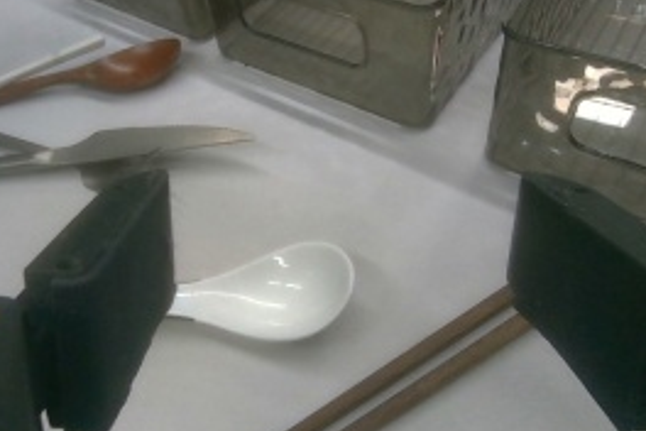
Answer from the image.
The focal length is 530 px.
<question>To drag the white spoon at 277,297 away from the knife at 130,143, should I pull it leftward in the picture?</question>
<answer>no</answer>
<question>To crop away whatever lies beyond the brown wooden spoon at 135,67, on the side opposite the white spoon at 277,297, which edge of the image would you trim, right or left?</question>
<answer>left</answer>
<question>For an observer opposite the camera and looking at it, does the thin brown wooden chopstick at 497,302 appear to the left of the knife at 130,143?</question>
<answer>yes</answer>
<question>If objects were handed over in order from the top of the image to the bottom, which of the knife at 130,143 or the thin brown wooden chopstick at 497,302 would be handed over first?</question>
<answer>the knife</answer>
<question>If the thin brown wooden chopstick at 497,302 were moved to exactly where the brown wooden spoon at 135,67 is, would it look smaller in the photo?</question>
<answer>yes</answer>
